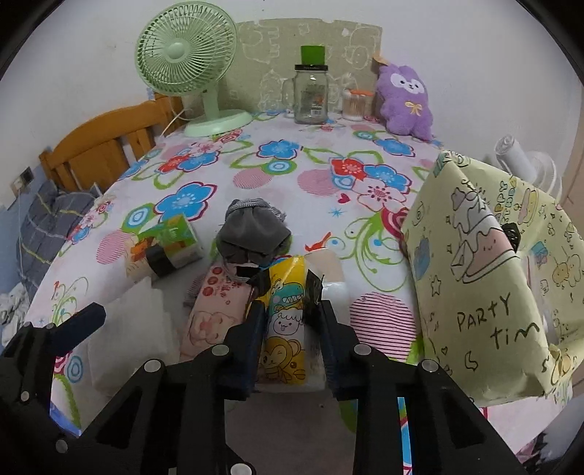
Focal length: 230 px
is the camera less than 100 mm away from the spot at pixel (352,240)
Reply YES or NO. NO
Measure how far the spot at pixel (185,279) and the spot at pixel (240,273) are from each other. (in millimetres) A rough figure will do. Answer in a sentence. Between the spot at pixel (185,279) and the spot at pixel (240,273), the distance is 53 mm.
Length of the straight line joining the spot at pixel (196,221) and the spot at pixel (408,155), in millimetres? A rough figure will do. Answer in a sentence. Measured point to point, the spot at pixel (196,221) and the spot at pixel (408,155) are 363 mm apart.
Depth estimate for the spot at pixel (410,366), please. (in millimetres) A rough figure will do. Answer in a sentence. The spot at pixel (410,366) lies at roughly 69 mm from the camera.
What is the true 3D distance from the spot at pixel (410,366) to the spot at pixel (352,240), in millimetres? A rough figure will do. Answer in a sentence. Measured in 3D, the distance from the spot at pixel (410,366) to the spot at pixel (352,240) is 146 mm.
